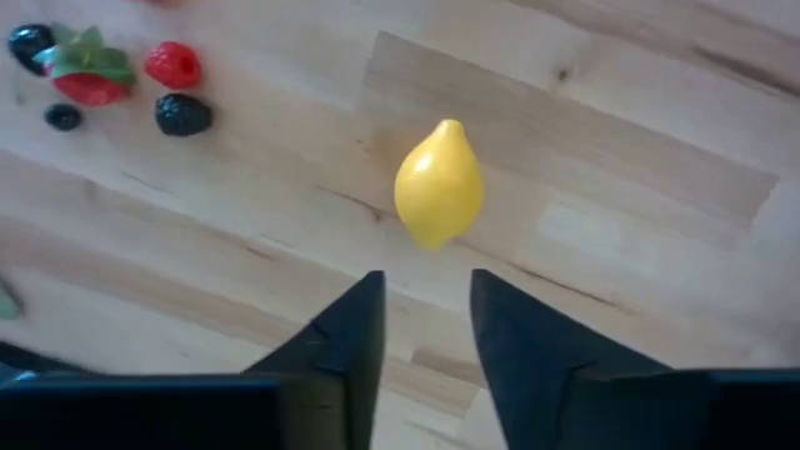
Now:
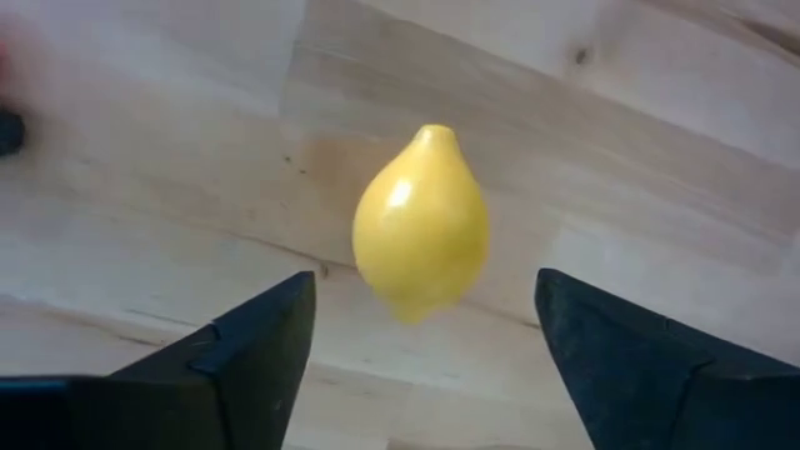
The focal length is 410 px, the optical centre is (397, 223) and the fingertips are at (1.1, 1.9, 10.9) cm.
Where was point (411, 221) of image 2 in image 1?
[428, 184]
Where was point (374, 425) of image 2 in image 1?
[407, 336]
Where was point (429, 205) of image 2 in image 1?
[440, 173]
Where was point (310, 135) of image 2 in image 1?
[375, 126]
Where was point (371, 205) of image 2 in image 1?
[404, 172]
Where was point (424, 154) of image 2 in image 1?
[441, 139]
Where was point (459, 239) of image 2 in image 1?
[459, 197]
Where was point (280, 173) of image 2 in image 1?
[353, 150]
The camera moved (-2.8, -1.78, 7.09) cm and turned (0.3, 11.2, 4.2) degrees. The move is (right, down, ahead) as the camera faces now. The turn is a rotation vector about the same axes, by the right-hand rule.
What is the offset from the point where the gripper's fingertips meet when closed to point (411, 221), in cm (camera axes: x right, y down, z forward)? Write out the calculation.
In image 1: (428, 184)
Lens distortion: small
With the camera's turn undone = (428, 184) rotated by (-0.3, -11.2, -4.2) degrees = (345, 187)
Shift in x = 345 − 411 = -66 px
Pixels from centre = 345 − 397 = -52 px
Depth = (focal length × move right − pixels from centre × move ahead) ÷ shift = (410 × (-2.8) − (-52) × 7.09) ÷ (-66) = (-1148 − (-368.68)) ÷ (-66) = -779.32 ÷ (-66) = 11.8 cm
Right of the camera = (x − centre x) × depth ÷ focal length = (411 − 397) × 11.8 ÷ 410 = 0.4 cm
Down from the camera = (y − centre y) × depth ÷ focal length = (221 − 223) × 11.8 ÷ 410 = -0.1 cm
Offset = (right, down, depth) − fingertips = (0.4, -0.1, 11.8) − (1.1, 1.9, 10.9) = (-0.7, -2.0, 0.9) cm
Would the fingertips close on that exact spot? maybe
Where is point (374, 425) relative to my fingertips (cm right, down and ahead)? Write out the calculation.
In image 1: (407, 336)
Lens distortion: small
With the camera's turn undone = (407, 336) rotated by (-0.3, -11.2, -4.2) degrees = (335, 342)
Shift in y = 342 − 425 = -83 px
Pixels from centre = 342 − 223 = 119 px
Depth = (focal length × move down − pixels from centre × move ahead) ÷ shift = (410 × (-1.78) − 119 × 7.09) ÷ (-83) = (-729.8 − 843.71) ÷ (-83) = -1573.51 ÷ (-83) = 19.0 cm
Right of the camera = (x − centre x) × depth ÷ focal length = (374 − 397) × 19.0 ÷ 410 = -1.1 cm
Down from the camera = (y − centre y) × depth ÷ focal length = (425 − 223) × 19.0 ÷ 410 = 9.4 cm
Offset = (right, down, depth) − fingertips = (-1.1, 9.4, 19.0) − (1.1, 1.9, 10.9) = (-2.2, 7.5, 8.1) cm
Would the fingertips close on that exact spot? no
